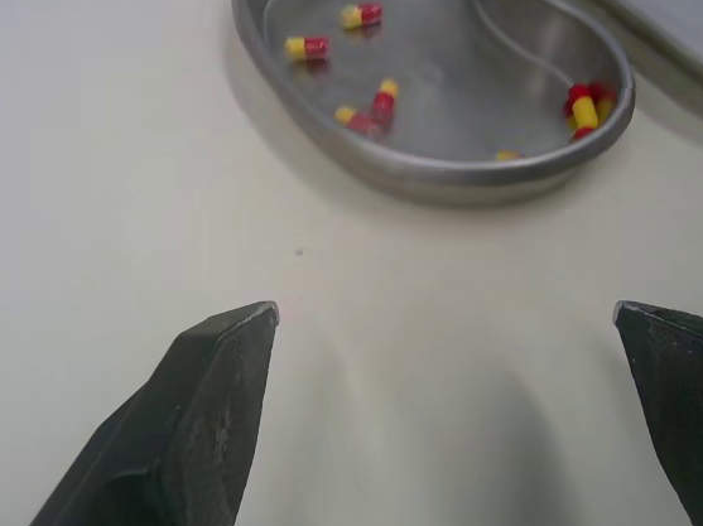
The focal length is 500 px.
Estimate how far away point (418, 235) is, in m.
0.15
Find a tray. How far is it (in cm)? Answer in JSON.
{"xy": [484, 52], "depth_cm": 19.2}
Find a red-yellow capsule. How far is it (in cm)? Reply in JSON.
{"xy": [362, 14], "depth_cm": 20.1}
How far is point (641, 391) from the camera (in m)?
0.09
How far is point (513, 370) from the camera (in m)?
0.13
